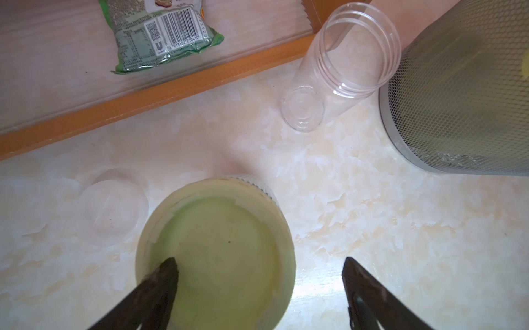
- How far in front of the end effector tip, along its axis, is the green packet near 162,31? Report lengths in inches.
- 6.6 inches
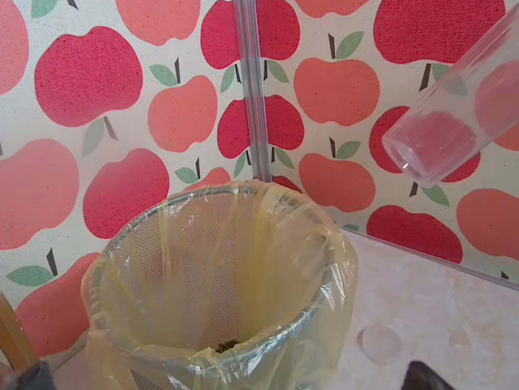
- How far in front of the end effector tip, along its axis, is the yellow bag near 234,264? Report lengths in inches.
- 12.3 inches
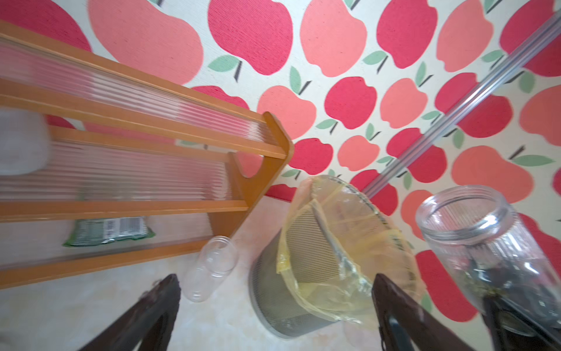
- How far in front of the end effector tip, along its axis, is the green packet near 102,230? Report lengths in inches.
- 7.6 inches
